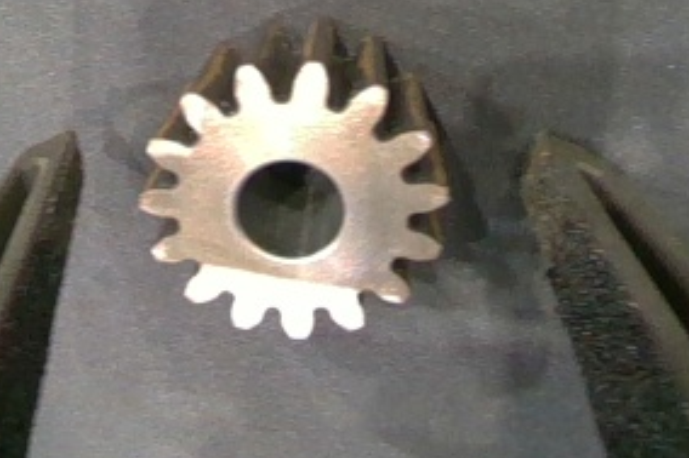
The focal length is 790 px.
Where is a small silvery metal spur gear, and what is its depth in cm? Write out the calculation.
Pixel: (280, 238)
Opposite edges: (172, 221), (437, 142)
Span in pixels = sqrt((437 - 172)^2 + (221 - 142)^2) = 277 px
Physical span: about 3.7 cm
Distance = focal length * physical span / span in pixels = 790 * 3.7 / 277 = 10.6 cm
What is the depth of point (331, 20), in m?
0.119
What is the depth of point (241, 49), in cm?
12.3
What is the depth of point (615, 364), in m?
0.092
